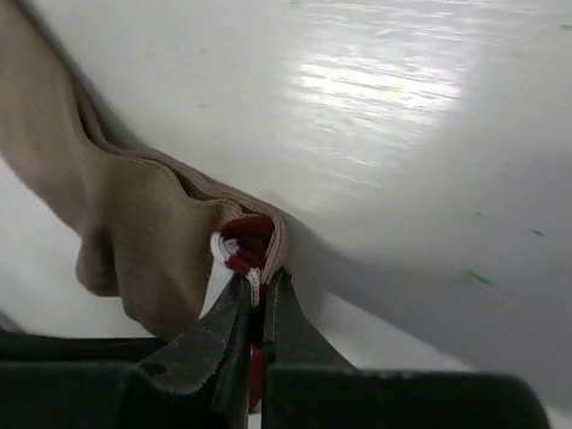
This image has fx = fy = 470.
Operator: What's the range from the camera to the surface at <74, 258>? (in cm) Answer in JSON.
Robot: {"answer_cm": 26.4}
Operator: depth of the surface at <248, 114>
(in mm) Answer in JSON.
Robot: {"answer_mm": 137}
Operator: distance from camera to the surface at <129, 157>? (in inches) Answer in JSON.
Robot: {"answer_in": 6.8}
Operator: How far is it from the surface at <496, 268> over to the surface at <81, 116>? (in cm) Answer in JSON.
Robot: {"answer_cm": 15.5}
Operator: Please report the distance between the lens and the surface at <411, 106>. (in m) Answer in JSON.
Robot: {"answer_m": 0.108}
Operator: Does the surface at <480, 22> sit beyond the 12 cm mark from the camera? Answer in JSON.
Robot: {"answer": false}
